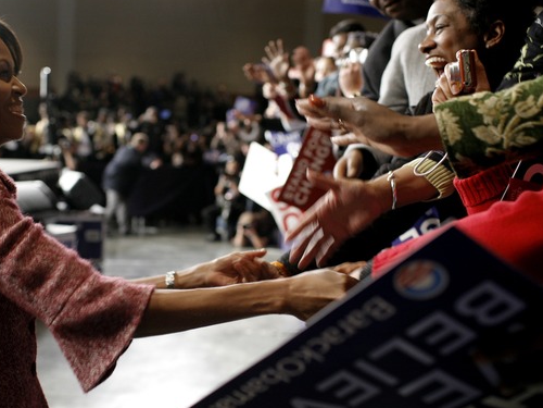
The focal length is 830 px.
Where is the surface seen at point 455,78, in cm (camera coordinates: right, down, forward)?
(31, -21, 140)

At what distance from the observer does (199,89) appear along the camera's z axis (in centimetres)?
1585

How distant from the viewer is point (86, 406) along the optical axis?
4.06 m

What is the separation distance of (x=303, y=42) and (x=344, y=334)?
1541cm

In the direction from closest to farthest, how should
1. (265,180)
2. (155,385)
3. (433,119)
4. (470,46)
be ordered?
1. (433,119)
2. (470,46)
3. (265,180)
4. (155,385)

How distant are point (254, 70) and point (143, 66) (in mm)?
12503

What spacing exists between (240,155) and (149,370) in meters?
6.29

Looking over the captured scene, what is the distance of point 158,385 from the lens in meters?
4.42

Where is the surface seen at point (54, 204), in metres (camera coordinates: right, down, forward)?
(-1.54, 0.00, 5.80)

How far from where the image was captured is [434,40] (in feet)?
5.73

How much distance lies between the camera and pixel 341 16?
15.5 m

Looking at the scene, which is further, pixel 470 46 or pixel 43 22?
pixel 43 22

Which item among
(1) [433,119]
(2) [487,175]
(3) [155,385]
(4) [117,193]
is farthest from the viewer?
(4) [117,193]

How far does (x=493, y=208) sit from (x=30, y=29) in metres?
16.4

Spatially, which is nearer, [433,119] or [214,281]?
[433,119]

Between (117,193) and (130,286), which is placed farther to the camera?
(117,193)

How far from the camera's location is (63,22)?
16.3m

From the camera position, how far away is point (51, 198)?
5.76m

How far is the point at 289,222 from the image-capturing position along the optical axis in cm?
303

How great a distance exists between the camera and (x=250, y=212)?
1001 centimetres

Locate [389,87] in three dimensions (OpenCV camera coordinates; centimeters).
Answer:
(33, -32, 233)

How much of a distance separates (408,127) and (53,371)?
3.95m

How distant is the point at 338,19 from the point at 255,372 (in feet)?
50.1
